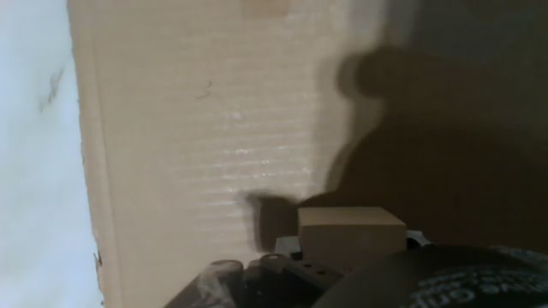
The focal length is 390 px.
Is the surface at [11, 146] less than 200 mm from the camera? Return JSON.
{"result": false}
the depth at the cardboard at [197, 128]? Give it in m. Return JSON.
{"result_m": 0.241}
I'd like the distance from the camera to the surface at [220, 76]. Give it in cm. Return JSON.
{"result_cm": 23.8}
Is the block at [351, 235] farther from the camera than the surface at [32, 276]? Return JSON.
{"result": false}
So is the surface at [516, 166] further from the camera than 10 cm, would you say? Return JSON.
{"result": true}
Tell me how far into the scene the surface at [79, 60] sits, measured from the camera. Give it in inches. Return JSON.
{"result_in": 9.5}
